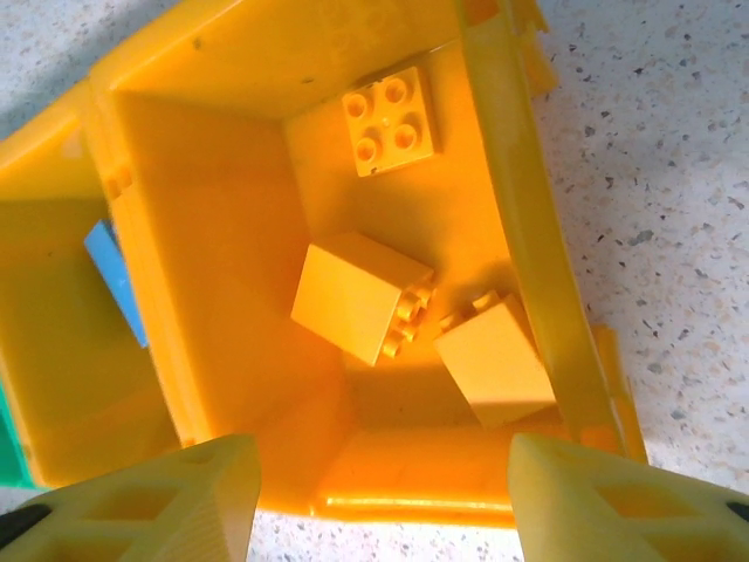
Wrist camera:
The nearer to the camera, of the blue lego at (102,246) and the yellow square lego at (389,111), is the yellow square lego.
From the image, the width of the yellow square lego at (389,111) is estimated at 3.2 cm.
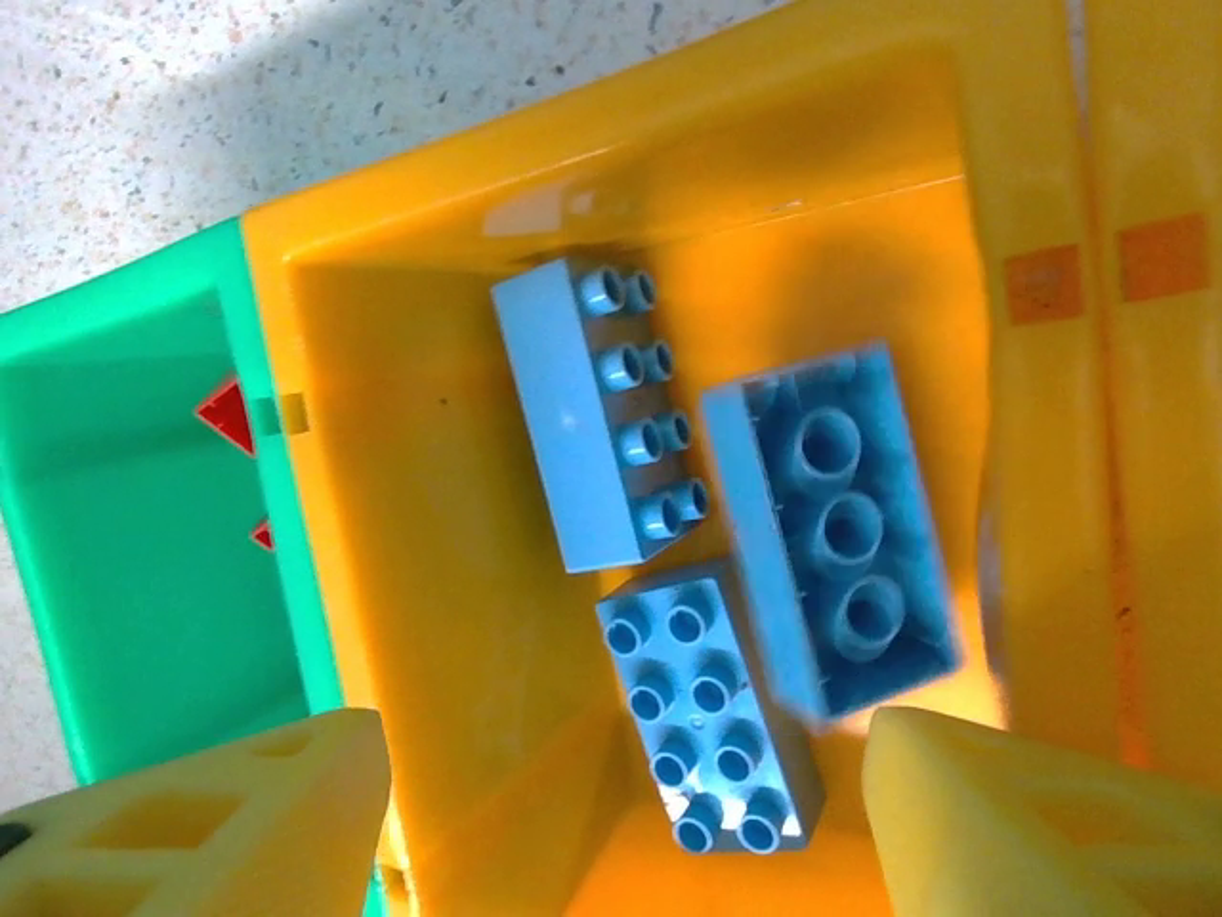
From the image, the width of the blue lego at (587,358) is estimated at 3.1 cm.
